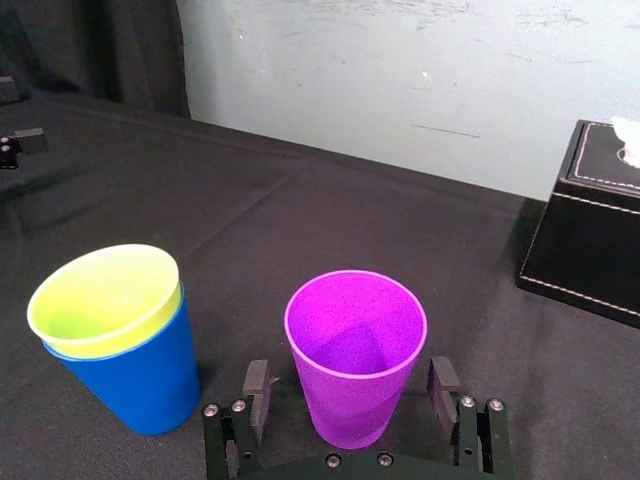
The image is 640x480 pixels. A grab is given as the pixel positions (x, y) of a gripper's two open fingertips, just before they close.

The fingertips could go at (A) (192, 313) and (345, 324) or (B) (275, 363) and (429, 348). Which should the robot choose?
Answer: B

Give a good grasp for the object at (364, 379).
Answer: [[268, 349], [442, 361]]

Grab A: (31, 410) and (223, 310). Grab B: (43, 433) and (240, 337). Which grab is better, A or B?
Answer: A

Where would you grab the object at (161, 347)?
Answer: [[30, 375], [205, 291]]

